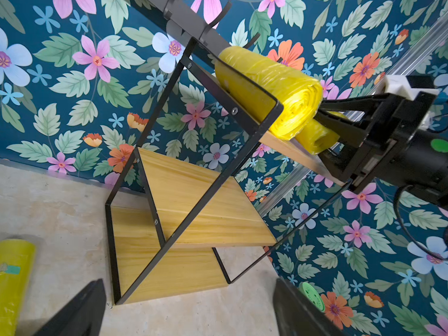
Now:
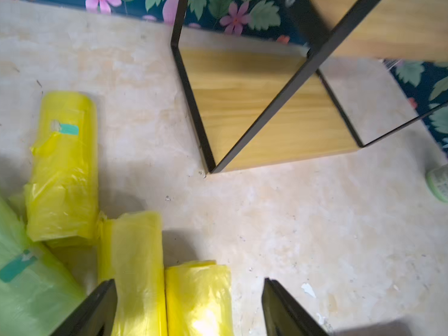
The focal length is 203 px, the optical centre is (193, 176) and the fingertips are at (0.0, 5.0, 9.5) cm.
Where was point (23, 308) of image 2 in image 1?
out of view
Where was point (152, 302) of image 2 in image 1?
out of view
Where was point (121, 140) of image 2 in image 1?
[48, 275]
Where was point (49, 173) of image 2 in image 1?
out of view
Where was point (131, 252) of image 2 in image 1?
out of view
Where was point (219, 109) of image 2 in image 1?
[131, 252]
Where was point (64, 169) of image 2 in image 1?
[0, 303]
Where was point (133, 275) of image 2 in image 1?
out of view
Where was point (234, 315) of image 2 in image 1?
out of view
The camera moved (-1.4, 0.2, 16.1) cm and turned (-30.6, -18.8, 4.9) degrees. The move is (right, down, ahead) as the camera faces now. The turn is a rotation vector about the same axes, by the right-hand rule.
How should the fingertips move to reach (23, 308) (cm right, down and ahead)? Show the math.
Match in image 1: out of view, so can't triangulate
Estimated depth ≈ 13.1 cm
Right of the camera ≈ -11.0 cm
Down from the camera ≈ 8.0 cm
Offset = (right, down, depth) - fingertips = (-11.0, 8.0, 13.1) - (0.0, 5.0, 9.5) = (-11.0, 3.0, 3.6) cm
Is that point where the fingertips would close? no
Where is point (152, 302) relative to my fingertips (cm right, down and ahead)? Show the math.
Match in image 1: out of view, so can't triangulate
Estimated depth ≈ 14.9 cm
Right of the camera ≈ -3.0 cm
Down from the camera ≈ 8.7 cm
Offset = (right, down, depth) - fingertips = (-3.0, 8.7, 14.9) - (0.0, 5.0, 9.5) = (-3.0, 3.7, 5.4) cm
Is that point where the fingertips would close? no
